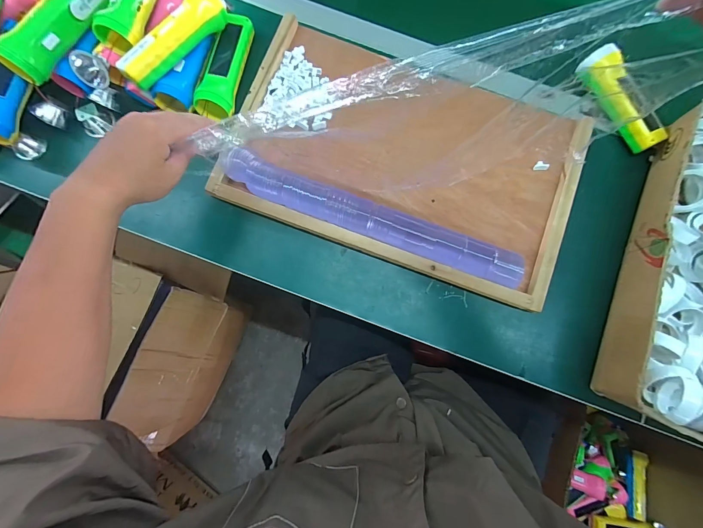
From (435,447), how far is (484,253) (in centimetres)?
24.8

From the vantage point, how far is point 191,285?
0.850 meters

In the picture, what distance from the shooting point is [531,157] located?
18.50 inches

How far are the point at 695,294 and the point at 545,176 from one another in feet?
0.804

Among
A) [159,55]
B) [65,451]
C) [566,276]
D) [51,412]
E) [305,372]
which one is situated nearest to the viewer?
[65,451]

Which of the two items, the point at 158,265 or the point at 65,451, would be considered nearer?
the point at 65,451

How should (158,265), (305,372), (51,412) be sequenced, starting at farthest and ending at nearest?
(158,265) > (305,372) > (51,412)

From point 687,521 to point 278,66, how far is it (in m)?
1.265

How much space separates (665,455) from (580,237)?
2.404 feet

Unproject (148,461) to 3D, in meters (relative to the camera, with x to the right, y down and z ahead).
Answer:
(-0.194, 0.188, 0.308)

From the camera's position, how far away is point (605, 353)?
1.380ft

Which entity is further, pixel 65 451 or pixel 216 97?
pixel 216 97

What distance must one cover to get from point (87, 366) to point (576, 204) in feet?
1.988

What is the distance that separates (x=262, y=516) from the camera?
0.258 metres

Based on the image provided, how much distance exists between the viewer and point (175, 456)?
1016 millimetres

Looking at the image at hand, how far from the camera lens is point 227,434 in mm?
1062

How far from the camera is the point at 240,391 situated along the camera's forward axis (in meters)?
1.087

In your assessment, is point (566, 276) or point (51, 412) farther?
point (566, 276)

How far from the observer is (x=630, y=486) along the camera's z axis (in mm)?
836

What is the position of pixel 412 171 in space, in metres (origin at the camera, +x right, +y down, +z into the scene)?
(0.086, -0.131, 0.459)

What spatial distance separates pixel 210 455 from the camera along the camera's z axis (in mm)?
1041

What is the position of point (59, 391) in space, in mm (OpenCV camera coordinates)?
(-241, 105, 267)

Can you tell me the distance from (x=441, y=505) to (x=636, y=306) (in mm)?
332
